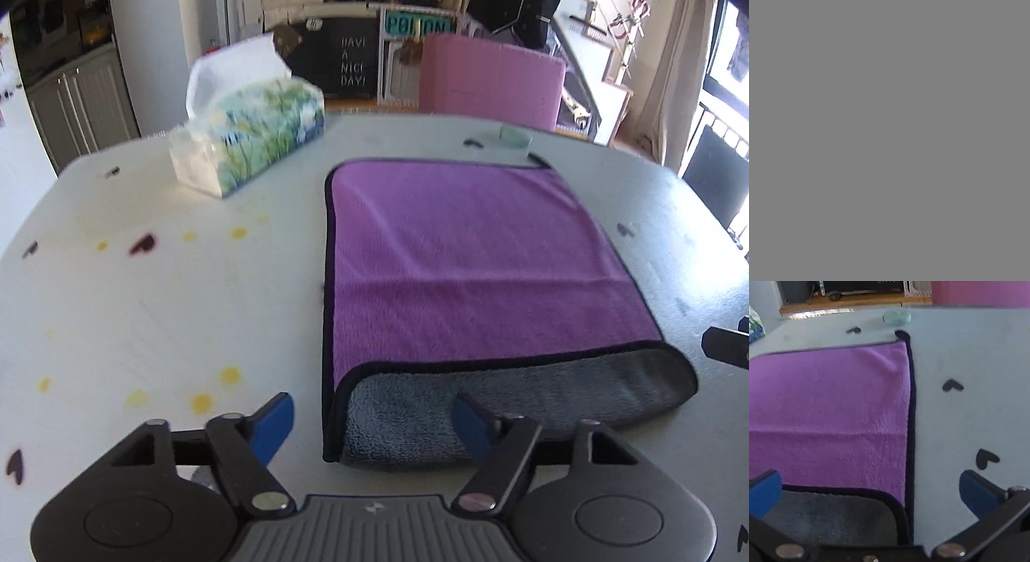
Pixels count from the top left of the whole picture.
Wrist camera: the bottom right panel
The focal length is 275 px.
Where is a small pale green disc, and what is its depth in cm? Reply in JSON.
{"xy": [896, 317], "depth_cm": 46.6}
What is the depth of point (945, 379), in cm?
33.8
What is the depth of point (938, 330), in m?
0.434
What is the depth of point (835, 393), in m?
0.339
